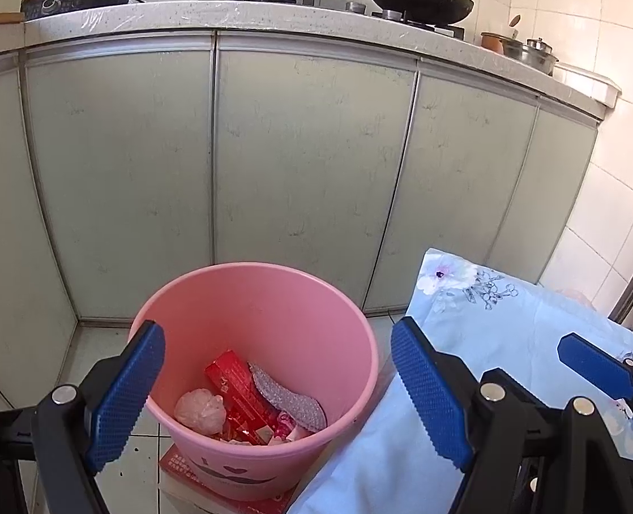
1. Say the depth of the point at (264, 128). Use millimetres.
roughly 608 millimetres
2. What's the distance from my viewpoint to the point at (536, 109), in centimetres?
roughly 72.2 centimetres
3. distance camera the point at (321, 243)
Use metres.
roughly 0.798 metres
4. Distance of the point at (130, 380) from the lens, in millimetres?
roughly 83 millimetres
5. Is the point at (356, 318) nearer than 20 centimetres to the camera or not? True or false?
false
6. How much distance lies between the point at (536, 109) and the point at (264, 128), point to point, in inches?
roughly 27.6 inches
